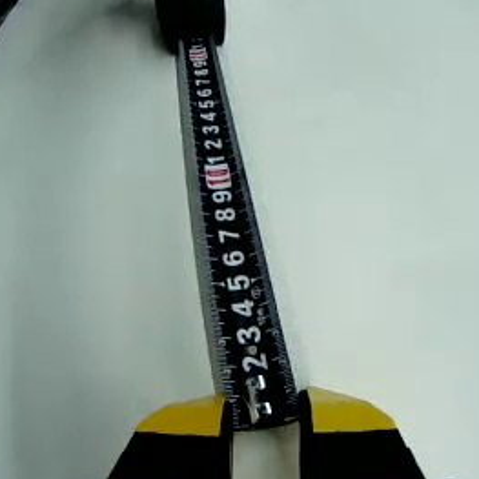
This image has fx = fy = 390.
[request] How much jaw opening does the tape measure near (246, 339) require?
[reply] ~0.025 metres.
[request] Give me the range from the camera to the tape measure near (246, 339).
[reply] ~0.127 metres.
